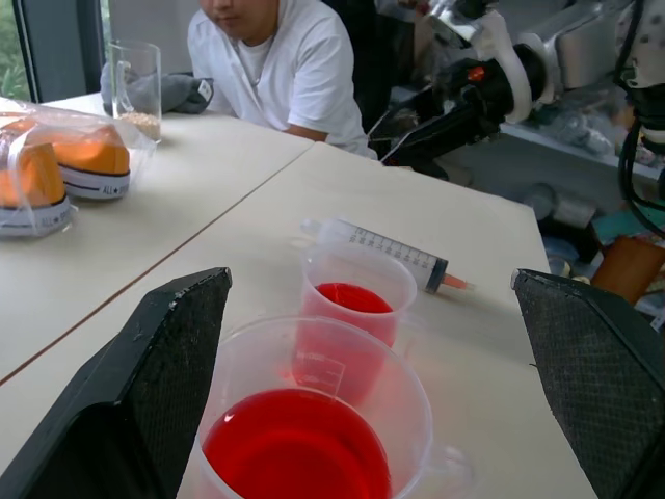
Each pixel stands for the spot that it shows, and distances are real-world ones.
| point-to-point distance pixel column 57, row 194–pixel column 340, row 385 | 31.6 centimetres |
| measured distance pixel column 65, row 322 to pixel column 178, row 305 | 27.2 centimetres |
| pixel column 347, row 103 ↔ pixel column 157, row 85 distance | 49.9 centimetres |
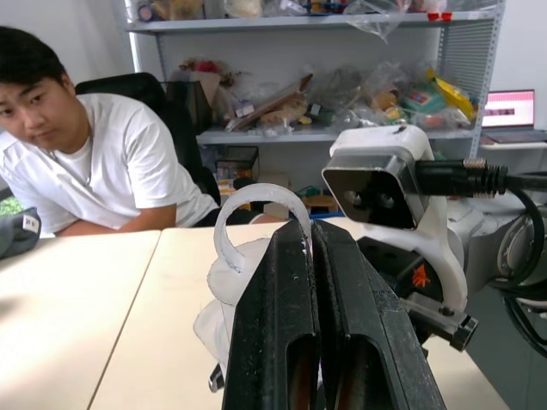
| point-to-point distance pixel column 14, row 172–pixel column 59, row 168 | 11.1 centimetres |
| measured distance pixel column 169, row 138 to pixel column 405, row 282 | 81.7 centimetres |
| pixel column 128, row 380 ↔ pixel column 389, row 334 distance | 35.3 centimetres |
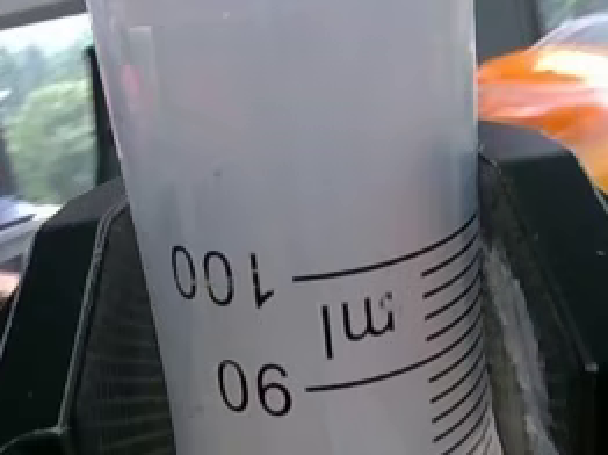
| point-to-point distance pixel column 56, row 360–pixel column 384, row 189 | 2.9 centimetres |
| measured distance pixel column 360, row 191 to pixel column 414, row 295 | 1.1 centimetres |
| pixel column 219, row 256 ↔ pixel column 551, row 263 distance | 2.6 centimetres |
